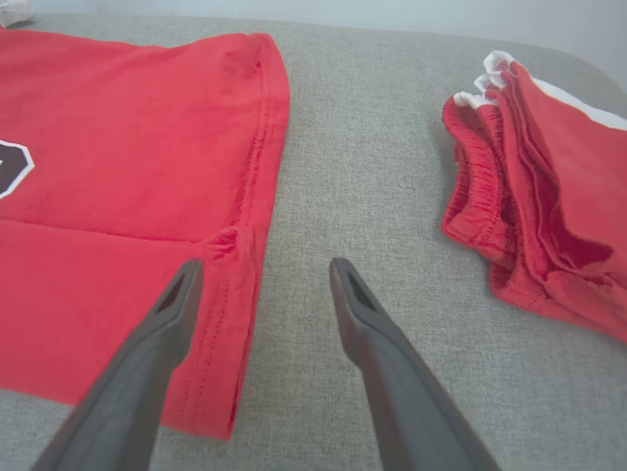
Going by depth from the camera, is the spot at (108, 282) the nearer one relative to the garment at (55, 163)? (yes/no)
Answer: yes
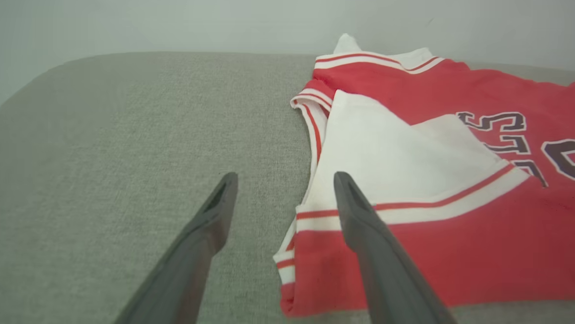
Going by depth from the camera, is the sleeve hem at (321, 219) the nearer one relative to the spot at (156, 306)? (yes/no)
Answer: no
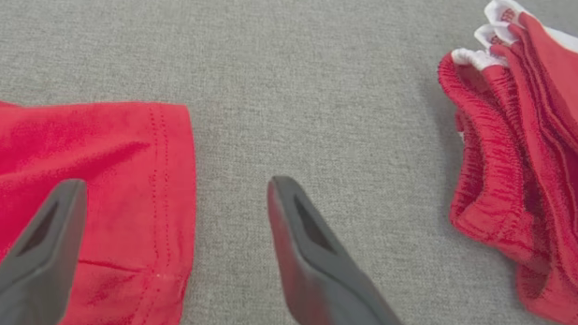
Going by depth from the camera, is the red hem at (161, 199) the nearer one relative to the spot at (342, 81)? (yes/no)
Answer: yes
